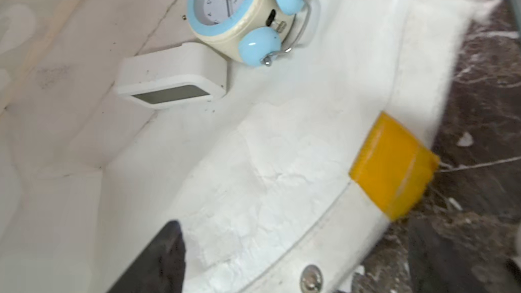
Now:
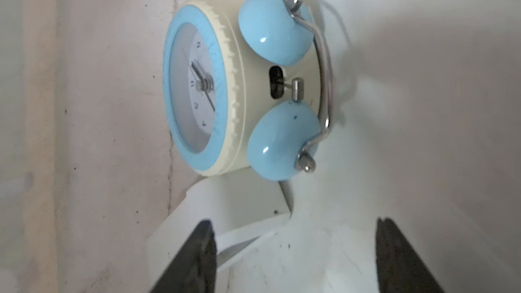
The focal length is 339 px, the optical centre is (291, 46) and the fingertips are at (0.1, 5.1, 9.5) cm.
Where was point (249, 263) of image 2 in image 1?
[173, 113]
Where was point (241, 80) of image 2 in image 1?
[258, 5]
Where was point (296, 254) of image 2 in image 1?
[217, 116]
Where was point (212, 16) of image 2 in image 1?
out of view
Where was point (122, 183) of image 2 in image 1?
[118, 19]
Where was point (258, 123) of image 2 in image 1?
[253, 30]
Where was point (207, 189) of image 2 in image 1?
[195, 48]
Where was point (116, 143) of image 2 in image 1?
out of view
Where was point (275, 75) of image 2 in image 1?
[272, 14]
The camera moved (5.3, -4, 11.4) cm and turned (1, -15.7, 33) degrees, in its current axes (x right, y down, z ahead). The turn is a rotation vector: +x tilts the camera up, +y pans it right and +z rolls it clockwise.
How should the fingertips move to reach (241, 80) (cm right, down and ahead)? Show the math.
Match in image 1: (258, 5)
Lens distortion: small
Corrected for the turn = (258, 5) rotated by (-1, 15.7, -33) degrees = (331, 9)
Disparity in x = 331 - 241 = 90 px
Pixels from centre = 331 - 291 = 40 px
Depth = (focal length * move right - pixels from centre * move ahead) / disparity = (339 * 5.3 - 40 * 11.4) / 90 = (1796.7 - 456) / 90 = 1340.7 / 90 = 14.9 cm
Right of the camera = (x - centre x) * depth / focal length = (241 - 291) * 14.9 / 339 = -2.2 cm
Down from the camera = (y - centre y) * depth / focal length = (80 - 46) * 14.9 / 339 = 1.5 cm
Offset = (right, down, depth) - fingertips = (-2.2, 1.5, 14.9) - (0.1, 5.1, 9.5) = (-2.3, -3.6, 5.4) cm
Between the fingers? no
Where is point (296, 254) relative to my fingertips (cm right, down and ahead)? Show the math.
Match in image 1: (217, 116)
Lens distortion: small
Corrected for the turn = (217, 116) rotated by (-1, 15.7, -33) degrees = (357, 124)
Disparity in y = 124 - 254 = -130 px
Pixels from centre = 124 - 46 = 78 px
Depth = (focal length * move down - pixels from centre * move ahead) / disparity = (339 * (-4) - 78 * 11.4) / (-130) = (-1356 - 889.2) / (-130) = -2245.2 / (-130) = 17.3 cm
Right of the camera ~ 0.2 cm
Down from the camera ~ 10.0 cm
Offset = (right, down, depth) - fingertips = (0.2, 10.0, 17.3) - (0.1, 5.1, 9.5) = (0.1, 4.9, 7.8) cm
Between the fingers? no
